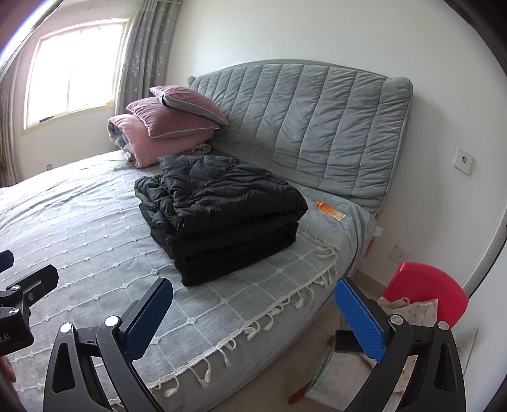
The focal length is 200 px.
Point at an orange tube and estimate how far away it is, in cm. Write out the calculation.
Pixel: (330, 211)
Edges: (316, 201), (343, 219)
Size in pixels = √((343 - 316)² + (219 - 201)²) = 32 px
True size ≈ 12.0 cm
Depth = focal length · true size / size in pixels = 200 · 12.0 / 32 = 75.0 cm
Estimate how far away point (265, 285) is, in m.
0.379
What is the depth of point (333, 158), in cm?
75.0
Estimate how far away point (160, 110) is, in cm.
84.6
